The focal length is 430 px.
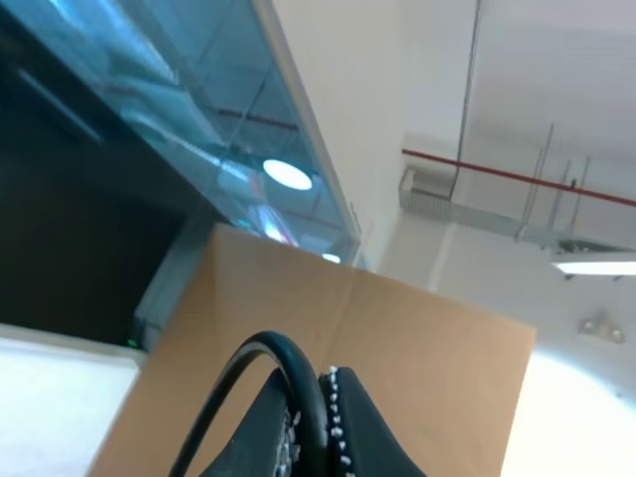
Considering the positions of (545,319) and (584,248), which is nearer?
(584,248)

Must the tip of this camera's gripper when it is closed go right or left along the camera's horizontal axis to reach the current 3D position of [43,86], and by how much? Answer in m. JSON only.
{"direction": "left", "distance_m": 0.475}

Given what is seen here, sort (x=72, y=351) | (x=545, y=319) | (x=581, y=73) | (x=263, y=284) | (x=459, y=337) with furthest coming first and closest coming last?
(x=545, y=319)
(x=581, y=73)
(x=263, y=284)
(x=459, y=337)
(x=72, y=351)

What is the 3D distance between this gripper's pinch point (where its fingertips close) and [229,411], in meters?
0.945

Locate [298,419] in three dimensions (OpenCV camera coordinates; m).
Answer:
(-0.003, 0.031, 0.074)

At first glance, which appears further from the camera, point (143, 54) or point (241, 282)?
point (241, 282)

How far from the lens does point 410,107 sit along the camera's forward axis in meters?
2.981

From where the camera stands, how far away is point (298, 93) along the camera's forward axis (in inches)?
54.19

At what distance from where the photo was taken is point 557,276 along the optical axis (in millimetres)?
3633

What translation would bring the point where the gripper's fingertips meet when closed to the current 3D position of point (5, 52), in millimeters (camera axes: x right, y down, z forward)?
(-488, -326, 570)

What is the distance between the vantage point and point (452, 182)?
11.622ft

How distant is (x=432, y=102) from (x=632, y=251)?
1.845 meters

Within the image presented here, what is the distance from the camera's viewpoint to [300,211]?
6.868 ft

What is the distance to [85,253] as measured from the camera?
91.1 centimetres

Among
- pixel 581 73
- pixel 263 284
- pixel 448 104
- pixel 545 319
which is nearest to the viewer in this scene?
pixel 263 284

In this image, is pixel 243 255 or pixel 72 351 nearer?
pixel 72 351

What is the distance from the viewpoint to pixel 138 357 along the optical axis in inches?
40.68

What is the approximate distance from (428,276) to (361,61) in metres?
2.415

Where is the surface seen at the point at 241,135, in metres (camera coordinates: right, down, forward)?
(-0.247, -0.333, 1.393)

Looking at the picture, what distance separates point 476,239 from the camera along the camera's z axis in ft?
12.686

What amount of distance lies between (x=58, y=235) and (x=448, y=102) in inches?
100.41

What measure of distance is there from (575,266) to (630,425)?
124.1 centimetres

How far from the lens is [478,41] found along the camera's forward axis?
2.403 m

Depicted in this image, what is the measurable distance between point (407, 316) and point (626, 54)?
7.004 feet

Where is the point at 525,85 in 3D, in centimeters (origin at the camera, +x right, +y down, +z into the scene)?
(124.6, -92.0, 257.9)

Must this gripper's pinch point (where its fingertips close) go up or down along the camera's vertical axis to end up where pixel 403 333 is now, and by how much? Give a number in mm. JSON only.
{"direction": "down", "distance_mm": 175}

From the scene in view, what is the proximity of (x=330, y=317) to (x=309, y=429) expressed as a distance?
0.934m
